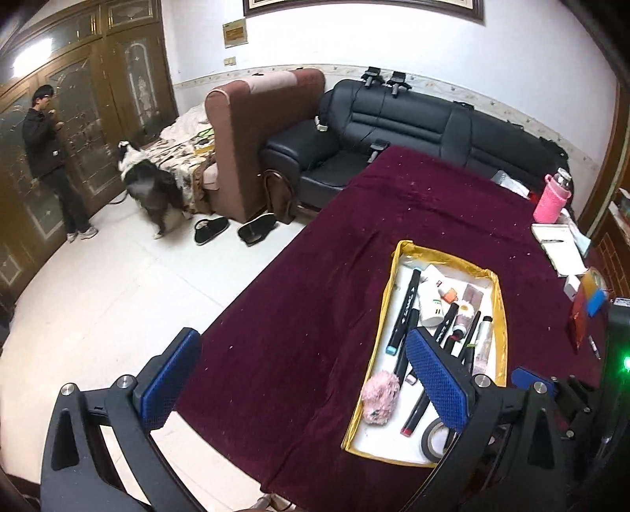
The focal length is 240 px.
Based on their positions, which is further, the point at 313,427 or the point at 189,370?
the point at 313,427

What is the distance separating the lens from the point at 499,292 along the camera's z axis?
0.267 meters

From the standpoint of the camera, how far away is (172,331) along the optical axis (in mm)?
1022

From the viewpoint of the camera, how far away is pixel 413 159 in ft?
2.024

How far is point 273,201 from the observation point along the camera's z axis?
1.455 m

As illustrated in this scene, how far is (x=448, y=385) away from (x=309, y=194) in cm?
123.7

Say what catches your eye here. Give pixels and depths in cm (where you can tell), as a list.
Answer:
- white bottle [430,301]: 27.5 cm
- brown armchair [252,138]: 118.6 cm
- pink-sleeved bottle [551,196]
- person [51,157]
- dark red tablecloth [315,295]: 31.9 cm
- black sofa [393,122]: 125.2 cm

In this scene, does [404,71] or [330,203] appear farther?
[404,71]

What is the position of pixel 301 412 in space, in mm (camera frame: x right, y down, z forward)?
(-3, 162, 218)

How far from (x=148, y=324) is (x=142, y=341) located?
0.322 feet

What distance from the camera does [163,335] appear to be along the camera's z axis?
1.002 metres

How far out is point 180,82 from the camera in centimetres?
201.0

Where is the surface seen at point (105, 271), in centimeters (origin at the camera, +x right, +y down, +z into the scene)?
(-140.1, 8.7, 127.8)

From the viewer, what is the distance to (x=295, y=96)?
1.280m

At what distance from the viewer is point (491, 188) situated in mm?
531

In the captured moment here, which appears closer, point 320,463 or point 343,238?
point 320,463

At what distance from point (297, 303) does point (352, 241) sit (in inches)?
5.62

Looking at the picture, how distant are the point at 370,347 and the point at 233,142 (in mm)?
1176
